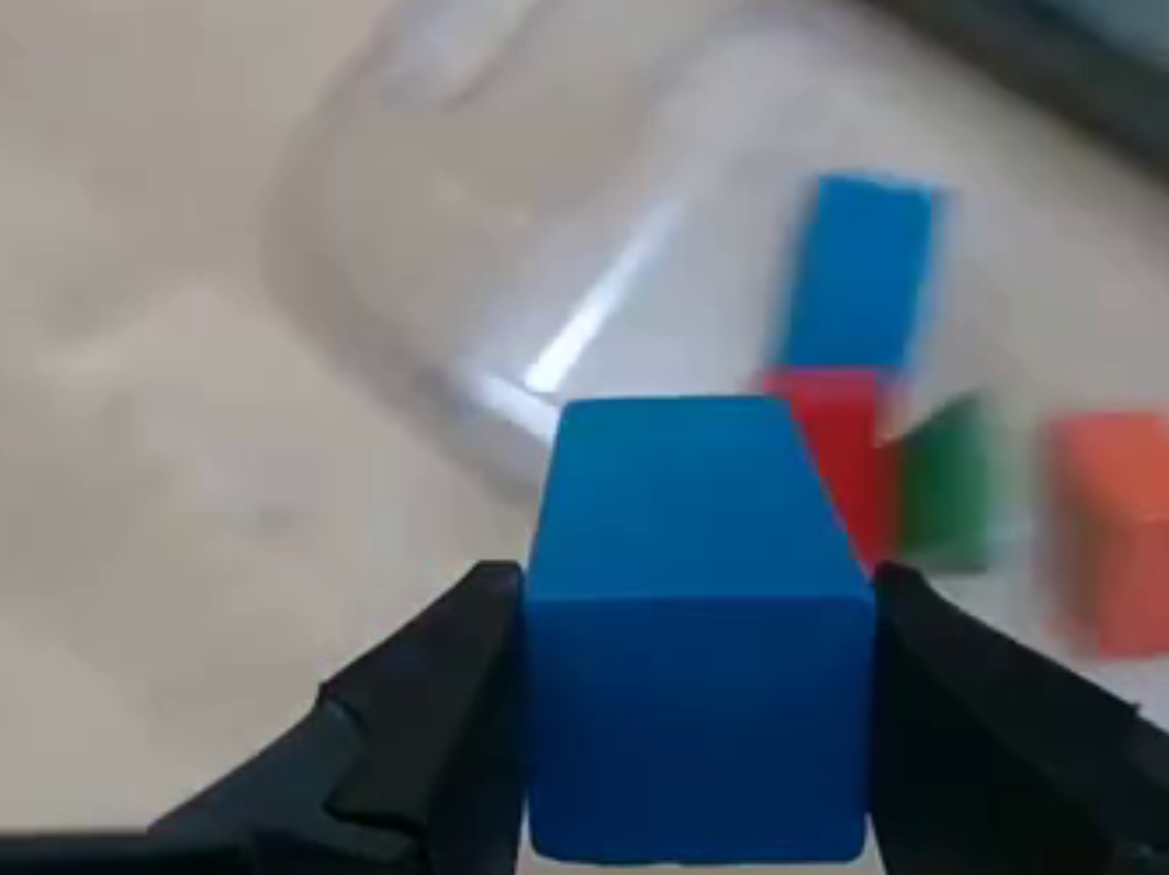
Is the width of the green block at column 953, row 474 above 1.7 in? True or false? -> False.
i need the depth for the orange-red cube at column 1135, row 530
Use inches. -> 9.7
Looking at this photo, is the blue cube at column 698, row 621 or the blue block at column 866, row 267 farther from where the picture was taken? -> blue block
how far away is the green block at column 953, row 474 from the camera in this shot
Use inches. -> 9.5
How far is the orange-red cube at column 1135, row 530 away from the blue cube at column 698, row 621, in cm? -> 18.9
